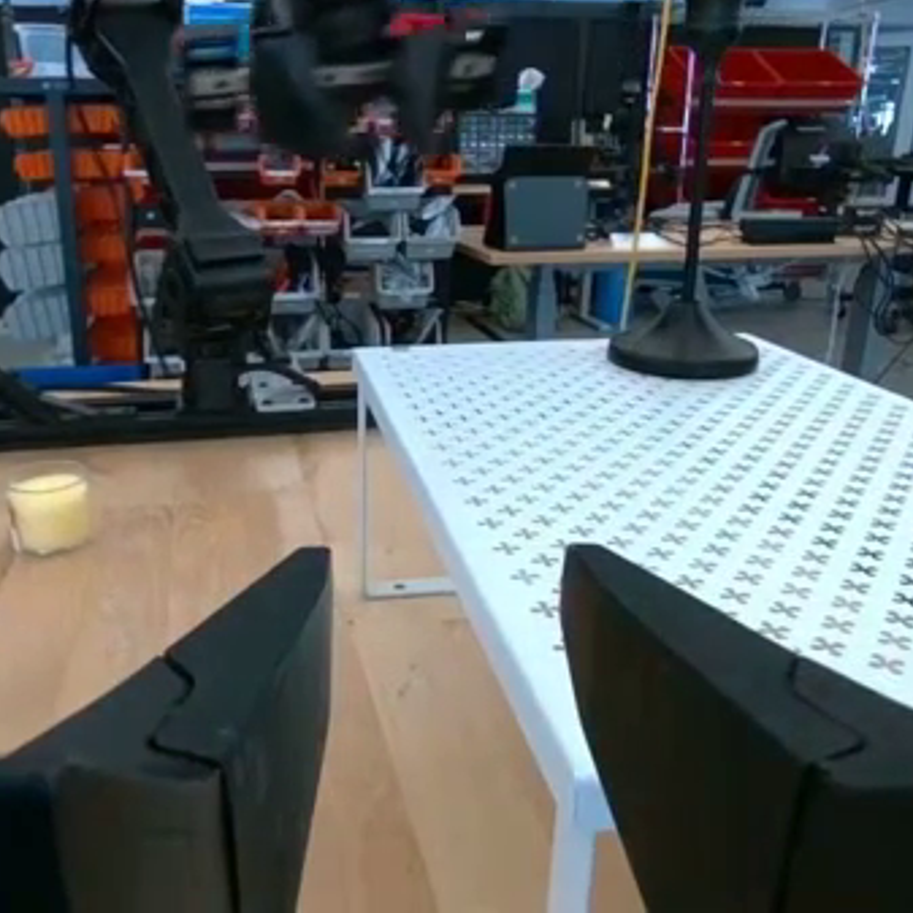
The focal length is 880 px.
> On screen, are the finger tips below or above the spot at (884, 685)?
above
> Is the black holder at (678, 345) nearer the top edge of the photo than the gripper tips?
yes
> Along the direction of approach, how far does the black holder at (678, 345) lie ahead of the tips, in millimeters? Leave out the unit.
288
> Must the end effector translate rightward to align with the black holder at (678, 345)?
yes
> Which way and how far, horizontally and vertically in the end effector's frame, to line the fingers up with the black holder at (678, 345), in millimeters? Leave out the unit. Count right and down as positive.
(132, 47)
